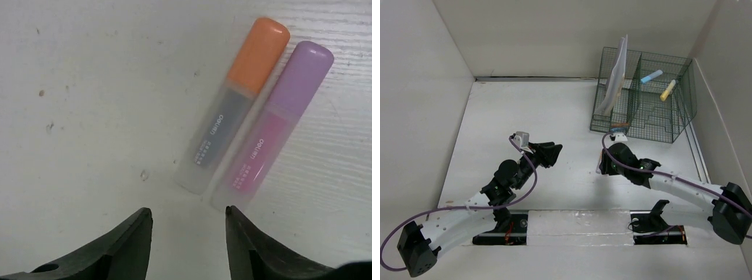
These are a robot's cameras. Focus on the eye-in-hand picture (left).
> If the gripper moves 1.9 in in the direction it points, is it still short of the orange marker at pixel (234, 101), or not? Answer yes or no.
Yes.
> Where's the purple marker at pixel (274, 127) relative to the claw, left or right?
right
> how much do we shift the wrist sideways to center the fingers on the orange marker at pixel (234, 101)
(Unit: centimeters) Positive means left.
-2.8
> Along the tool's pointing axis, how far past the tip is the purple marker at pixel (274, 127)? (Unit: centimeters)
5.5
